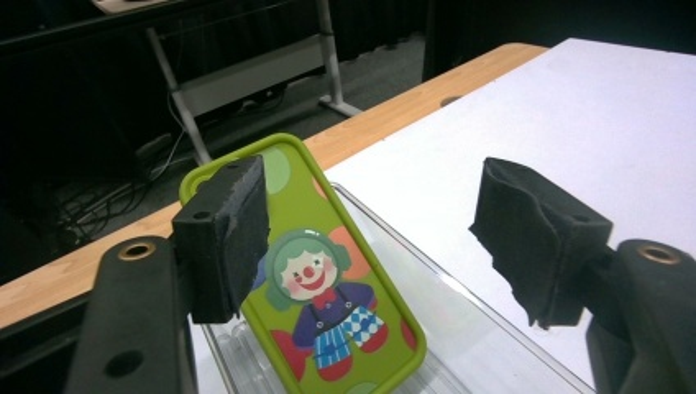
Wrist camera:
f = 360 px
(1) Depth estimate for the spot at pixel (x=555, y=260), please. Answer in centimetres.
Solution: It's about 7.4 cm away.
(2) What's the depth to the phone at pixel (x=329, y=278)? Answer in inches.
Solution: Looks like 7.5 in.
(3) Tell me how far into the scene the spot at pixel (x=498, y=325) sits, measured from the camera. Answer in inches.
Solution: Looks like 8.4 in.
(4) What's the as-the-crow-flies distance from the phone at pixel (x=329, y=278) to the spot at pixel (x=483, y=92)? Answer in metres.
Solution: 0.364 m or so.
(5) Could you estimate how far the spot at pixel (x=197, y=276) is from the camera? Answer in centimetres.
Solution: Close to 8.0 cm.
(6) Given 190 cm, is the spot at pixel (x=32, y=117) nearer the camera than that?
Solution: yep
